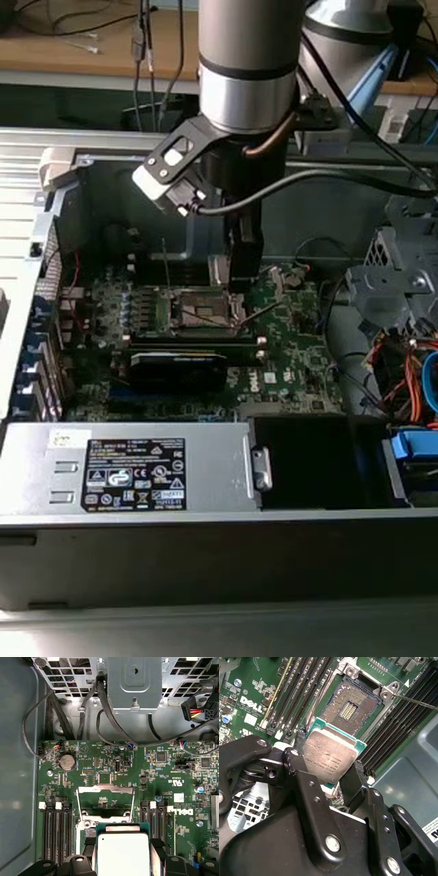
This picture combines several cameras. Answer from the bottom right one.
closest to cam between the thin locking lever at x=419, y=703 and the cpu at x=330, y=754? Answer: The cpu is closer to the camera.
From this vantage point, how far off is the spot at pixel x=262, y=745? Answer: Close to 102 mm.
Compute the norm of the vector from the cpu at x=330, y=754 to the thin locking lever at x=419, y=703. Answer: 93 mm or so.
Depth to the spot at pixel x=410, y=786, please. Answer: Maybe 208 mm.
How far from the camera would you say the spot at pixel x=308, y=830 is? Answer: 67 mm from the camera.
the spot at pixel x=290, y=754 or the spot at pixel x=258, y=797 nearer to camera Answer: Going with the spot at pixel x=290, y=754.
